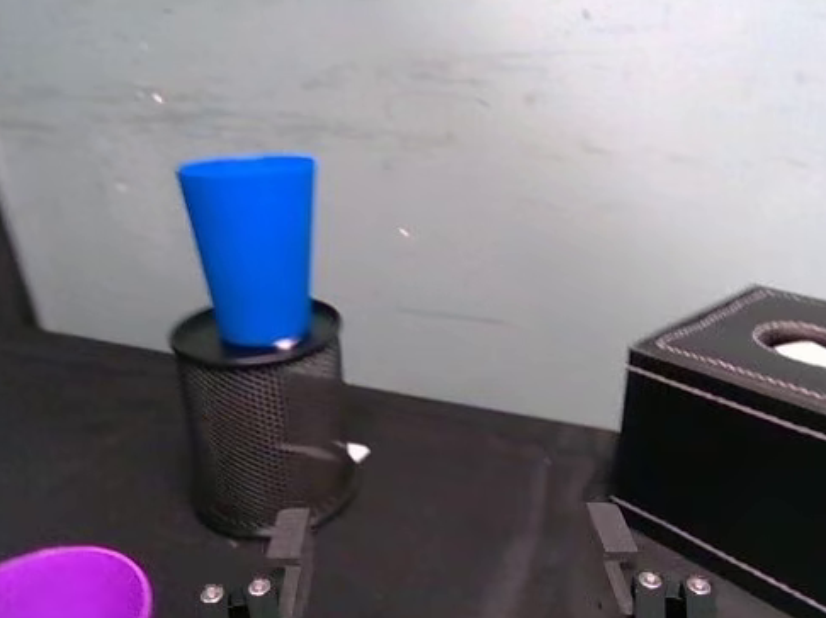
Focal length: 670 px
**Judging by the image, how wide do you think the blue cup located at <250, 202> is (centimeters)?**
Around 5 centimeters, I'd say.

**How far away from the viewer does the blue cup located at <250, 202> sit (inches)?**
About 11 inches.

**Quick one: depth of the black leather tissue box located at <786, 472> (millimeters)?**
It's 259 millimeters away.

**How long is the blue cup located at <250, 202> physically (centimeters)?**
Around 9 centimeters long.

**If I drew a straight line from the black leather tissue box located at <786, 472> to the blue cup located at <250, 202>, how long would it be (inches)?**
Around 10 inches.

